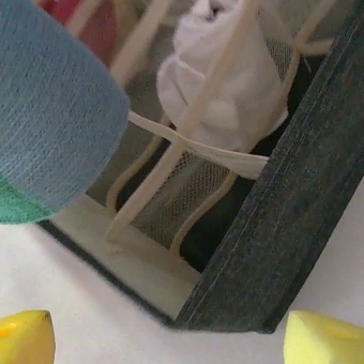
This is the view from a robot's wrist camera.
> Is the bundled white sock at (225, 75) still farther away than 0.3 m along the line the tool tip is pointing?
No.
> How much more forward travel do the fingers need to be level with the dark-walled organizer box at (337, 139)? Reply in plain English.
The forward distance from the fingertips along the tool axis to the dark-walled organizer box at (337, 139) is 0.101 m.
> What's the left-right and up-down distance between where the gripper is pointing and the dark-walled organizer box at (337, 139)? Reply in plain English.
For the TCP to aim directly at the dark-walled organizer box at (337, 139), the required in-plane correction is 0.073 m right and 0.007 m up.
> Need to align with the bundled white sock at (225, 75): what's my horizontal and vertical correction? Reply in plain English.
The horizontal and vertical correction to target the bundled white sock at (225, 75) is 0.029 m right and 0.024 m up.
